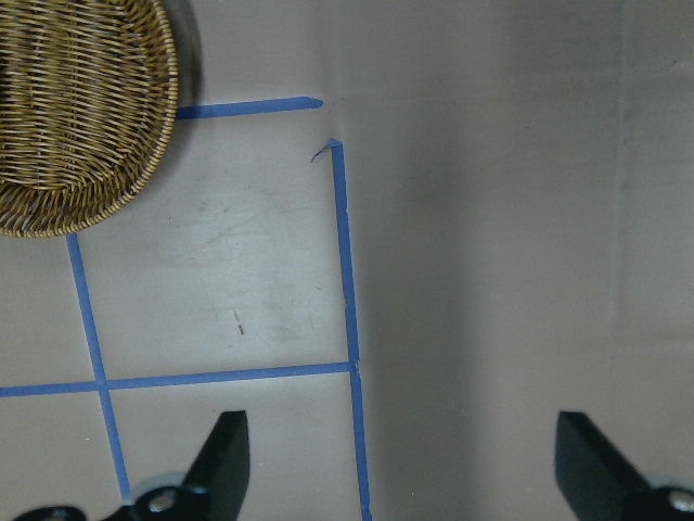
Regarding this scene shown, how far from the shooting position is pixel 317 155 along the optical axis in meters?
0.43

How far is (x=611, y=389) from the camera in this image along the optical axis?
0.49 meters

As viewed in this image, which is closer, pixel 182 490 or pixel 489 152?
pixel 182 490

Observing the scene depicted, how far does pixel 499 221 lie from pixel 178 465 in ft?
1.29

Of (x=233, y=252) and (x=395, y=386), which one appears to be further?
(x=395, y=386)

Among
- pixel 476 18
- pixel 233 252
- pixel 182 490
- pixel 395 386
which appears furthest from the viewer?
pixel 395 386

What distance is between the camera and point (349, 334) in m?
0.47

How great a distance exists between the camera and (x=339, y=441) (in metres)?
0.50

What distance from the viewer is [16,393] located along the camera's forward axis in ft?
1.59

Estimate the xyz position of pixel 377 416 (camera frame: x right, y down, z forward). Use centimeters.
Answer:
(2.1, 15.3, 49.5)

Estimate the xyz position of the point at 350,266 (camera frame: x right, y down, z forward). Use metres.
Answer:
(-0.005, 0.006, 0.455)

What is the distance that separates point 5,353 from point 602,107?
57.8 centimetres

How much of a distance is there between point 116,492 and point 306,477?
0.641 ft

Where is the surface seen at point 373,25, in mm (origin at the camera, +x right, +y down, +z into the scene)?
(14, -186, 402)

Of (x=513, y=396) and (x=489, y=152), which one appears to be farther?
(x=513, y=396)

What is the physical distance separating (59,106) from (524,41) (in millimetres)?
382

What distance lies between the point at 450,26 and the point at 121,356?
16.20 inches

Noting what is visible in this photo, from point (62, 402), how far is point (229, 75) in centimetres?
34.8

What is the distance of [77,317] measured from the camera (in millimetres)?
465

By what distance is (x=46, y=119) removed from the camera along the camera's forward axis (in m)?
0.41

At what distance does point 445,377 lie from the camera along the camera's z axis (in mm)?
485

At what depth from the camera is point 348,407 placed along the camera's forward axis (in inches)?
19.38

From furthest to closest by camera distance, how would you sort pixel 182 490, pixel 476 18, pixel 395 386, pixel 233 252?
1. pixel 395 386
2. pixel 233 252
3. pixel 476 18
4. pixel 182 490
